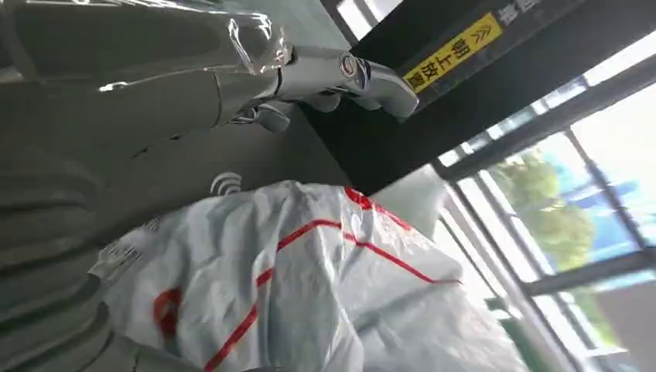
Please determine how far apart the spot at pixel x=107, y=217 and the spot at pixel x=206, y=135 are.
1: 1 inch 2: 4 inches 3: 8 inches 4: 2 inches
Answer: 2
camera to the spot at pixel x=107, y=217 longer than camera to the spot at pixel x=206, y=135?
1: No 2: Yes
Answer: 1
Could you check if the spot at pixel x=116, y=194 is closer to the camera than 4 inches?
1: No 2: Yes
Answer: 1
